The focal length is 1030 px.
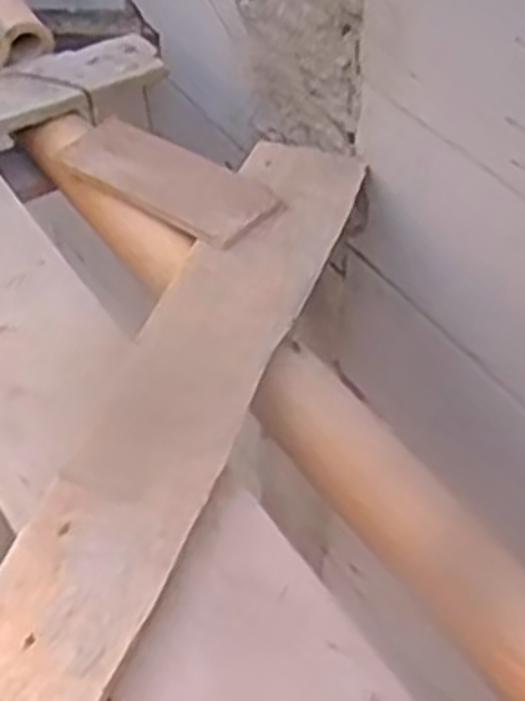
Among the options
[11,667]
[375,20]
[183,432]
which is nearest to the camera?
[11,667]

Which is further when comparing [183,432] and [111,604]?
[183,432]

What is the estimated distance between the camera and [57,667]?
0.591 meters

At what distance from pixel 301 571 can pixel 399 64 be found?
426 mm

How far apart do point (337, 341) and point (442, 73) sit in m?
0.403

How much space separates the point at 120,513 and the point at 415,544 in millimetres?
193

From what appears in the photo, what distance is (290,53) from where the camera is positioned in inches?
38.52

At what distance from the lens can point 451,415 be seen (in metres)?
1.016

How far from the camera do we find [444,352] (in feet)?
3.233

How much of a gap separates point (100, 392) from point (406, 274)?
369mm

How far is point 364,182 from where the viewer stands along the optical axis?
3.173ft

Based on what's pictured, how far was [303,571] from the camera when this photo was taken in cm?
65.7

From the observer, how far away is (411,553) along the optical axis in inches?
27.29

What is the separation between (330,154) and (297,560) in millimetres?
434

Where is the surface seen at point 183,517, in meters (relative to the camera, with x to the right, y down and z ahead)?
(-0.049, 0.103, 0.664)

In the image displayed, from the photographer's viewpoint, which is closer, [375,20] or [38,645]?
[38,645]

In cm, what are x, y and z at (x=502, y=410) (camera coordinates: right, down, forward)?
(21.7, 5.3, 94.2)

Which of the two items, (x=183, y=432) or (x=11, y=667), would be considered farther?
(x=183, y=432)

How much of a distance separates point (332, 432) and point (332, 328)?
0.410 meters

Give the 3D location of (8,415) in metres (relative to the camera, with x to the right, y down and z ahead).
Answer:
(-0.176, 0.044, 0.727)

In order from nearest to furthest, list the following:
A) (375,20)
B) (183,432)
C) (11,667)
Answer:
(11,667), (183,432), (375,20)

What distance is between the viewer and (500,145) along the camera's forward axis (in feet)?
2.581

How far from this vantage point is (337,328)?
3.712 feet
